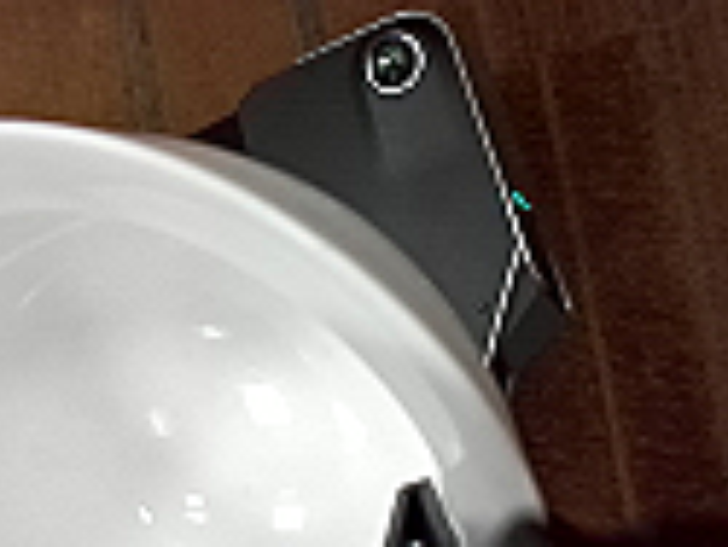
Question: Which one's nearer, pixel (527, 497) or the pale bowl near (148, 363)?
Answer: Looks like pixel (527, 497).

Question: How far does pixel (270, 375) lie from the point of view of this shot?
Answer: The camera is 14.8 centimetres from pixel (270, 375).

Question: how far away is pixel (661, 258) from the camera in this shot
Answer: I'd estimate 63.0 centimetres.

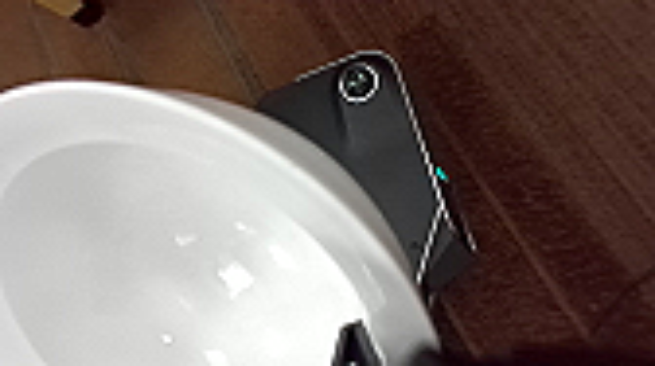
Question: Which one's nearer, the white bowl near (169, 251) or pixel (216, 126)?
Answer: Looks like pixel (216, 126).

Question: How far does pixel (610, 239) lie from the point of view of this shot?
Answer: The camera is 58.8 centimetres from pixel (610, 239).

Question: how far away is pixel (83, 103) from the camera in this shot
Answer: I'd estimate 11.2 centimetres.

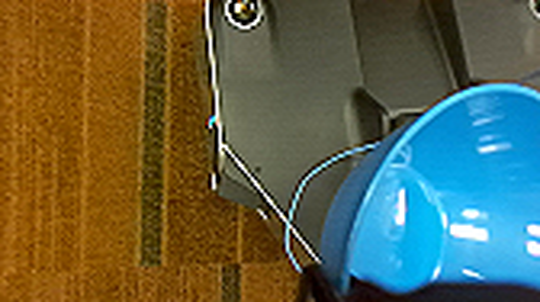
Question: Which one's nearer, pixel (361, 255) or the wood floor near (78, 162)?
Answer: Looks like pixel (361, 255).

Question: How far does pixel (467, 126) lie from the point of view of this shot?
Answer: The camera is 15.6 centimetres from pixel (467, 126).

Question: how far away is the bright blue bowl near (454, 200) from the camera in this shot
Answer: I'd estimate 18.4 centimetres.

